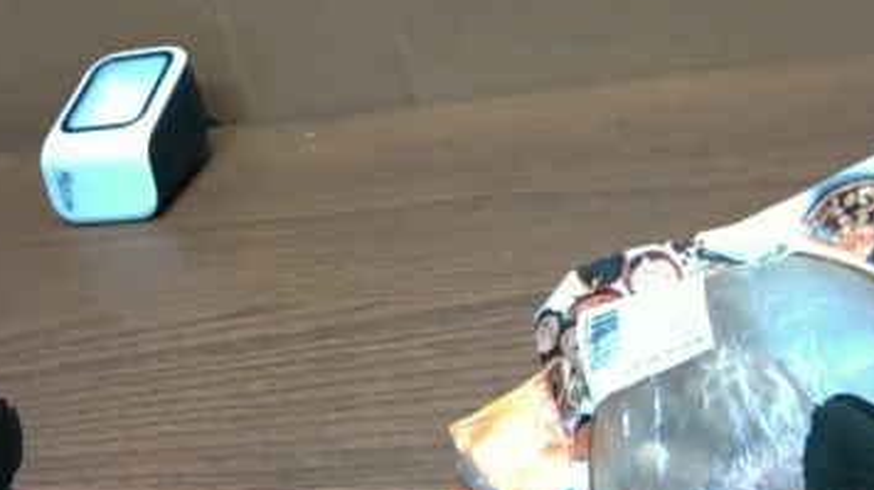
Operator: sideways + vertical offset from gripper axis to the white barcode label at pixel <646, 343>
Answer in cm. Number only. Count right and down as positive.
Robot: [7.1, 9.8]
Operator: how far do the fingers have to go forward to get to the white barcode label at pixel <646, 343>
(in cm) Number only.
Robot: 13.9
